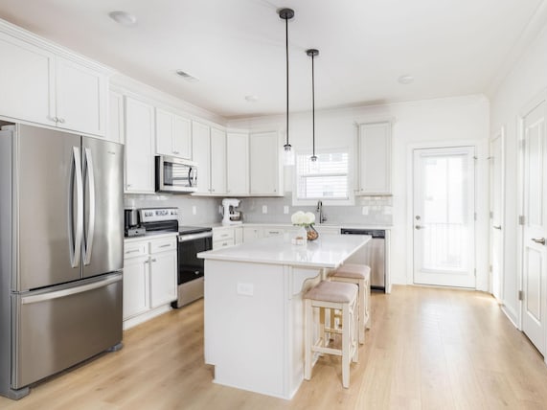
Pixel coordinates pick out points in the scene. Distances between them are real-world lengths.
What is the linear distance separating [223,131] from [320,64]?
2204mm

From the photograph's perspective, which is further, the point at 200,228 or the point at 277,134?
the point at 277,134

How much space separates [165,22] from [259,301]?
2.25 meters

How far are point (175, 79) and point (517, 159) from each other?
3697 mm

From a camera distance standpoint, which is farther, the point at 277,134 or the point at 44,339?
the point at 277,134

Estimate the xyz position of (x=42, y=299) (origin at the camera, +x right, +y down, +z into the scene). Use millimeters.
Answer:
(-1530, 625, 2285)

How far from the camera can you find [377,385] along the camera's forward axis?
92.6 inches

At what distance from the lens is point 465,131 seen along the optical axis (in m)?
4.83

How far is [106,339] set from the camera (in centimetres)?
277

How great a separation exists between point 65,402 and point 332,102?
451cm

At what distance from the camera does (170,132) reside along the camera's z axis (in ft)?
13.9

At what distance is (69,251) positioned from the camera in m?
2.45

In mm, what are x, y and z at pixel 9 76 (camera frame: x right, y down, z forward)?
(-1815, -884, 2363)

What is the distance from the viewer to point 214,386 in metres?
2.34

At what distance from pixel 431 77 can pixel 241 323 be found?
3.50 meters

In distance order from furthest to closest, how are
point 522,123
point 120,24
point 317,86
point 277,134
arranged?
point 277,134 > point 317,86 > point 522,123 > point 120,24

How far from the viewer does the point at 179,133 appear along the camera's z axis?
442 cm

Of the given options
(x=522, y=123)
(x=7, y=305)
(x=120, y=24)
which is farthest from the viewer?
(x=522, y=123)

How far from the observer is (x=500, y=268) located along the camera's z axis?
4179mm

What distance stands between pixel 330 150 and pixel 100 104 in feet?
11.3

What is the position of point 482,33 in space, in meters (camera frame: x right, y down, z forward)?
(1.76, -1.45, 2.97)

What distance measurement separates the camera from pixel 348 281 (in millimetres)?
3293

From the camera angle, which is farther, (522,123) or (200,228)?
(200,228)
